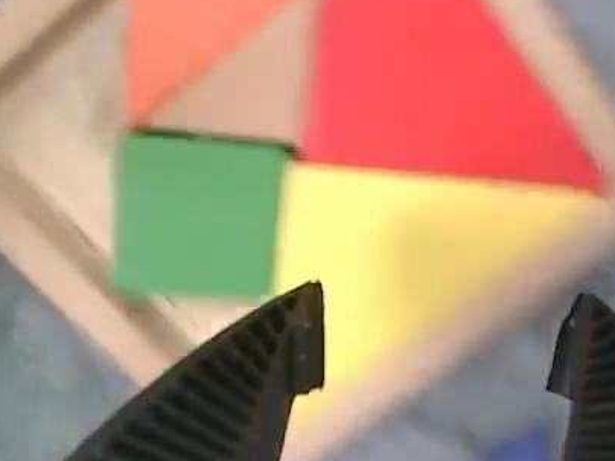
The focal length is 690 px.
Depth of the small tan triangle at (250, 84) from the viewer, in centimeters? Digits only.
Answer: 14.2
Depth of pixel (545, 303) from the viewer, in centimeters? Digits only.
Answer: 17.3
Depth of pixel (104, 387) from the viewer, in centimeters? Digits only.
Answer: 18.1
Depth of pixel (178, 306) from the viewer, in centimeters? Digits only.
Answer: 16.9
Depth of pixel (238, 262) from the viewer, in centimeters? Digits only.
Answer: 15.7
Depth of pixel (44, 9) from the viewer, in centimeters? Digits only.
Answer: 13.9
